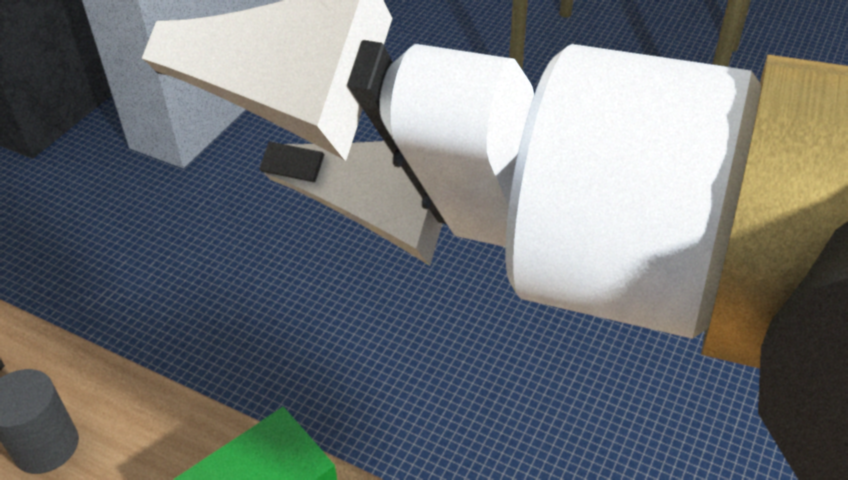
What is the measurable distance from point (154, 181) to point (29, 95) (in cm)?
28.4

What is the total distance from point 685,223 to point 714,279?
1.6 centimetres

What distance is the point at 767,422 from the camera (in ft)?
0.70

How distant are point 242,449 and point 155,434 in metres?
0.10

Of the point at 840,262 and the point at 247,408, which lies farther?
the point at 247,408

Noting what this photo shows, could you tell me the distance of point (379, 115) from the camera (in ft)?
0.74

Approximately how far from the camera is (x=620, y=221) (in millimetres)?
211

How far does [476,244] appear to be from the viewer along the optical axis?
162.1 cm

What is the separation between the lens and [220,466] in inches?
19.78

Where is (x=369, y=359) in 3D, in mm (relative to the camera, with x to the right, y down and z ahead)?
(-86, 189, 1448)

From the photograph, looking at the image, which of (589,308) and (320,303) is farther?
(320,303)

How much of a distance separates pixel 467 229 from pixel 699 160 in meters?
0.09

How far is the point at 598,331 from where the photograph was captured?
1481 millimetres

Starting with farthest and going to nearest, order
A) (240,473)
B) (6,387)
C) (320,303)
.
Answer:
(320,303)
(6,387)
(240,473)

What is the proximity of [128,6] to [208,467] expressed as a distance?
1209mm

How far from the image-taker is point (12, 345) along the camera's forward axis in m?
0.64

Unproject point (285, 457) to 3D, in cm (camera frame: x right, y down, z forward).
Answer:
(-7.6, 12.0, 50.6)

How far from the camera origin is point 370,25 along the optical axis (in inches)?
8.67

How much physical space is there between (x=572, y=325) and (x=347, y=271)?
0.39 metres

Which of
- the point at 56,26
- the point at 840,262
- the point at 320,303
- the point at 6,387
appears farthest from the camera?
the point at 56,26

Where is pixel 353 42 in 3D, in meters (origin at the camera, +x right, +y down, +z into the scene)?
(-0.016, -0.046, 0.213)

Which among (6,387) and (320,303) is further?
(320,303)

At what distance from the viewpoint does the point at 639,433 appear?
53.03 inches
